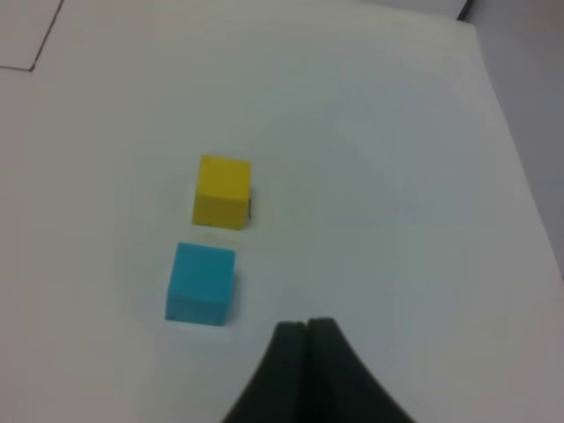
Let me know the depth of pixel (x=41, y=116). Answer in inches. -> 17.7
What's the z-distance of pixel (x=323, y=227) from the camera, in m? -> 0.449
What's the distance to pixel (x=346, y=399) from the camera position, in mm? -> 84
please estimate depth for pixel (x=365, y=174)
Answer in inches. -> 19.7
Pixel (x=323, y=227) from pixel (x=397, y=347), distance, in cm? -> 11.3
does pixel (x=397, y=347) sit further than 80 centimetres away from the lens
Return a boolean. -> False
